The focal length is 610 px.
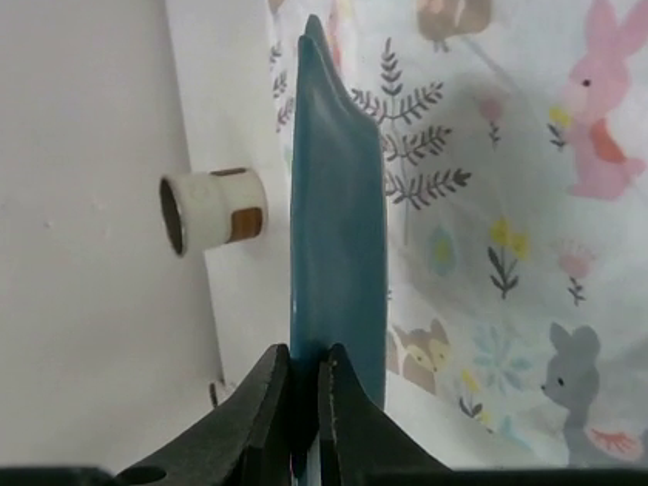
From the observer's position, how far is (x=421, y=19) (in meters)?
0.321

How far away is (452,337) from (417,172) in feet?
0.321

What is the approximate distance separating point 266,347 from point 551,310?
42.8 cm

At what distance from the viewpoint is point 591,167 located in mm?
246

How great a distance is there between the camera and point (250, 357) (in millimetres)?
724

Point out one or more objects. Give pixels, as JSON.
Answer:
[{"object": "plate", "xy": [338, 195]}]

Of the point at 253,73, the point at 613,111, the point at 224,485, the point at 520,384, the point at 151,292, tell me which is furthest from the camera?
the point at 151,292

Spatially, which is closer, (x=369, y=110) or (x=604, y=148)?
(x=604, y=148)

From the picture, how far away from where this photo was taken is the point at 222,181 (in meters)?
0.554

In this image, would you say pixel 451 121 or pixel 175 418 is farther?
pixel 175 418

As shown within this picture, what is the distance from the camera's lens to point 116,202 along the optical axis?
0.767 m

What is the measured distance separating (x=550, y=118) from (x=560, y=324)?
9.3cm

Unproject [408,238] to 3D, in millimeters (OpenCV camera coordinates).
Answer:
(52, -3, 374)

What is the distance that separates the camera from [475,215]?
0.314 m

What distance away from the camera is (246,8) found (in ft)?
1.724

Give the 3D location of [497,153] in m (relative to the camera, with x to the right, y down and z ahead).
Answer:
(0.083, -0.042, 0.292)

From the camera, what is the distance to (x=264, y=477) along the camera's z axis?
0.069 meters

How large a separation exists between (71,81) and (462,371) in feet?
1.910
